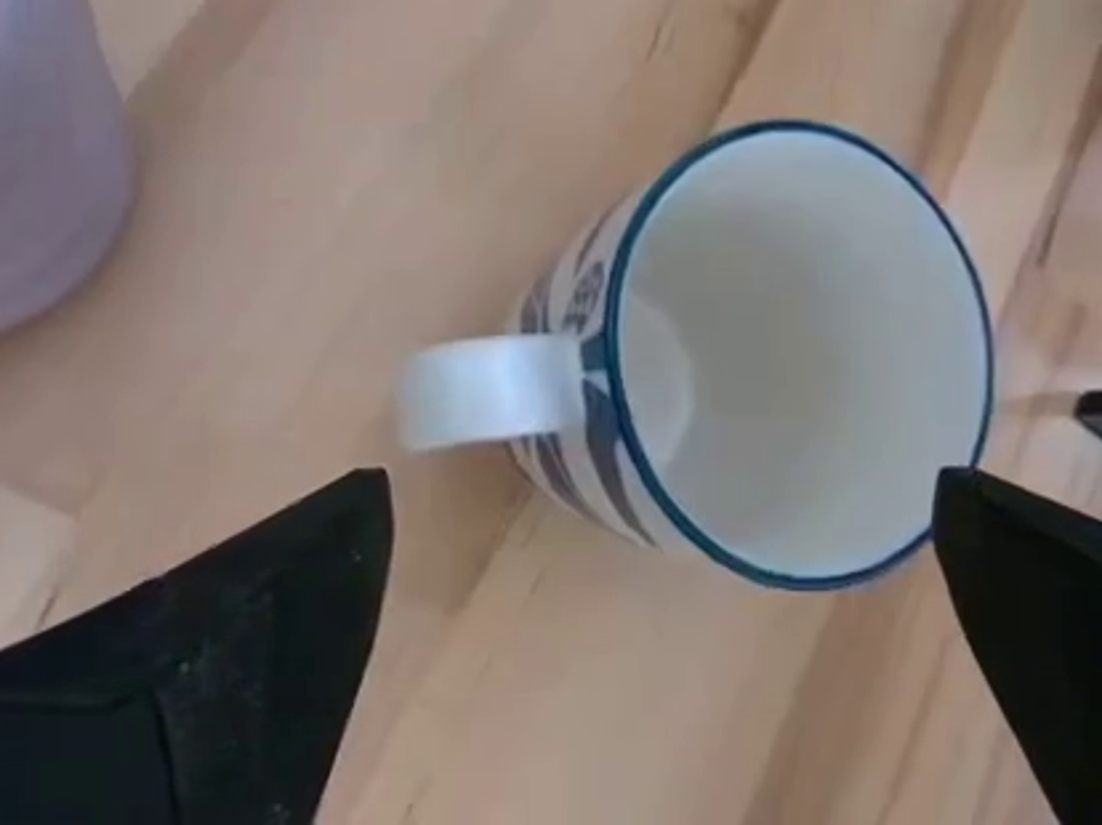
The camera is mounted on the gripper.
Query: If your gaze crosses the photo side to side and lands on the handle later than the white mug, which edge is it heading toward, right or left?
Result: left
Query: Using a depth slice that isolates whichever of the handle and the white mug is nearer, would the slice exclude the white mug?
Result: yes
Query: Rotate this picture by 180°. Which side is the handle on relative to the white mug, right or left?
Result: right
